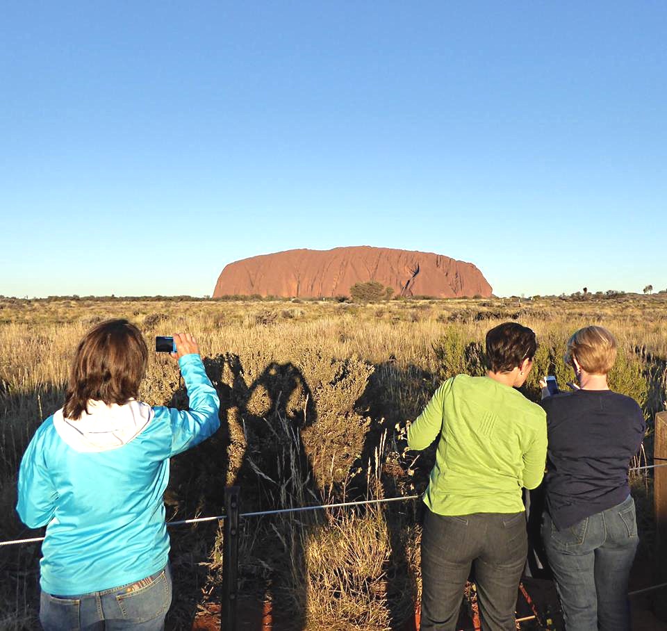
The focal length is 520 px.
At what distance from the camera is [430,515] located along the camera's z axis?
2.10 metres

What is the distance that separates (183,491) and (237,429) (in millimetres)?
653

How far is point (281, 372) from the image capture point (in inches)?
203

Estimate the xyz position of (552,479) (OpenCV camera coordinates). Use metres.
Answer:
(0.95, 0.71, 2.23)

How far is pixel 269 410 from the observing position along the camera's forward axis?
15.0 feet

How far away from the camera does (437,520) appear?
205cm

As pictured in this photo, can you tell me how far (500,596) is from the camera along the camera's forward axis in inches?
81.8

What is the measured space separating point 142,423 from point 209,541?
2.58 m

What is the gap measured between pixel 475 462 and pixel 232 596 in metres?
1.15

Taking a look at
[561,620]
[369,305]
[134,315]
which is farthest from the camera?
[369,305]

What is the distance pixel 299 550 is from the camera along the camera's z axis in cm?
347

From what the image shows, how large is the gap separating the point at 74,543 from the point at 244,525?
92.6 inches

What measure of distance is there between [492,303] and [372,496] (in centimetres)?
4106

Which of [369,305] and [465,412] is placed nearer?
[465,412]

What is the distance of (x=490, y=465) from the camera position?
2031 millimetres

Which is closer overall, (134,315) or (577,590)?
(577,590)

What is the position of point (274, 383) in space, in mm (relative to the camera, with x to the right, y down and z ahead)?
(-549, 633, 4824)

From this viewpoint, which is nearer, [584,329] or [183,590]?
[584,329]

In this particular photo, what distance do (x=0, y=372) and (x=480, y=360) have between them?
7493 mm

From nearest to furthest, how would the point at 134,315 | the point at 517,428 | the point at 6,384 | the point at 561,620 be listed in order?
1. the point at 517,428
2. the point at 561,620
3. the point at 6,384
4. the point at 134,315

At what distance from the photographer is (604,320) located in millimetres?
18609

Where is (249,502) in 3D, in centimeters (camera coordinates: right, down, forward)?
(-68, 151, 417)

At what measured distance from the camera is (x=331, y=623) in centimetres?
293
